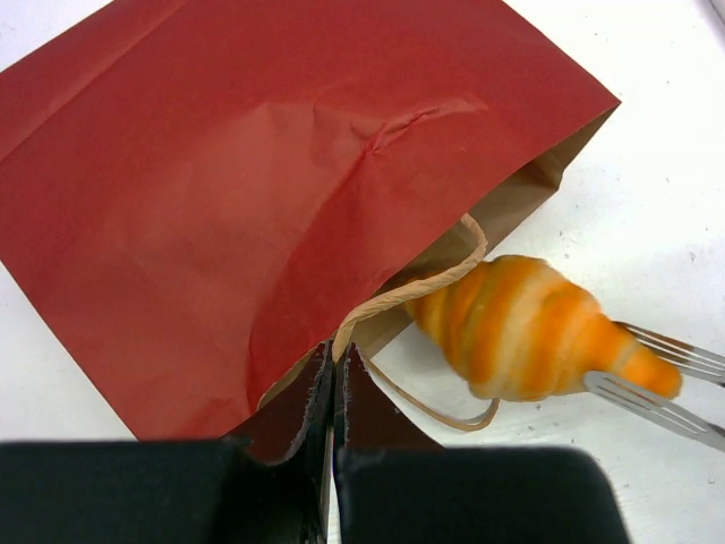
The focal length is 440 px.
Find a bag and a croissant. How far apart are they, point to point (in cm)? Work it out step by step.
Bag: pixel (224, 169), depth ≈ 23.0 cm
Croissant: pixel (519, 331), depth ≈ 21.4 cm
Offset across the image ≈ 17.0 cm
Depth offset = 23.0 - 21.4 = 1.6 cm
Distance = √(offset across the image² + depth offset²) = √(17.0² + 1.6²) = 17.1 cm
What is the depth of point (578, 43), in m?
0.39
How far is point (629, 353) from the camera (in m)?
0.21
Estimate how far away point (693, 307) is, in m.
0.33
